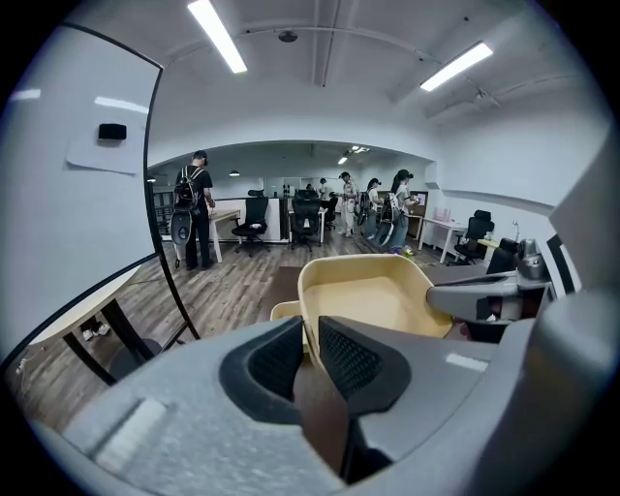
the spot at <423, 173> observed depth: 3.04 m
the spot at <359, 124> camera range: 2.28 m
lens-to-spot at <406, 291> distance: 0.15 m
